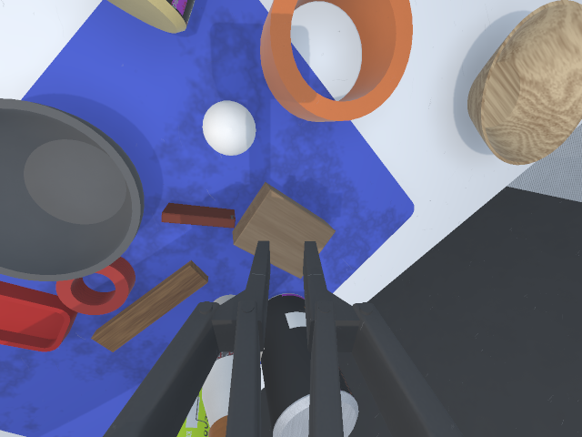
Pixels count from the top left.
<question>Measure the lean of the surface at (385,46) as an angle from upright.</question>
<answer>0 deg</answer>
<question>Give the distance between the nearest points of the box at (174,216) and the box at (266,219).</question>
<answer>0.007 m</answer>
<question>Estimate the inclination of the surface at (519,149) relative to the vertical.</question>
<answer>36 deg</answer>
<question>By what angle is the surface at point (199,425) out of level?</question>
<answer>90 deg</answer>
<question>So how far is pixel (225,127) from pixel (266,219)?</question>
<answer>0.080 m</answer>
